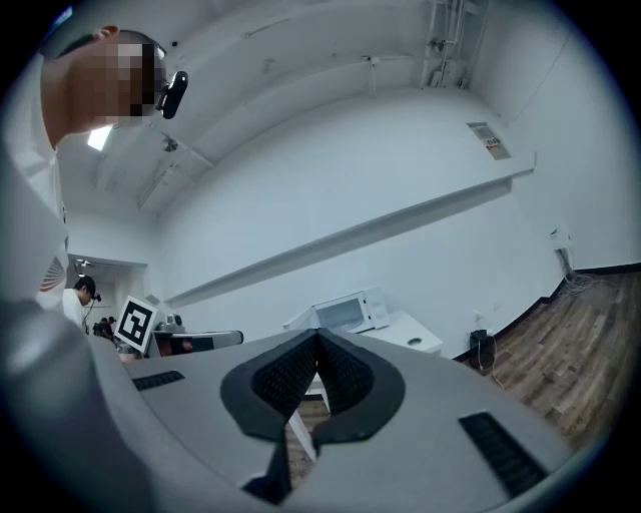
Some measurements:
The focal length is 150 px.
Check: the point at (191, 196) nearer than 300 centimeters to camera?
yes
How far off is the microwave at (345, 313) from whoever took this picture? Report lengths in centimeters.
Around 115.8 centimeters.
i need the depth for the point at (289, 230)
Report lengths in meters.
It's about 1.288 meters away.
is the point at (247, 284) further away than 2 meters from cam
no
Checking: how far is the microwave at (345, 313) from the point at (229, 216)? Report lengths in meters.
The distance is about 1.525 meters.
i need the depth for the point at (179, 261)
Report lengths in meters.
Roughly 1.690 meters from the viewpoint.
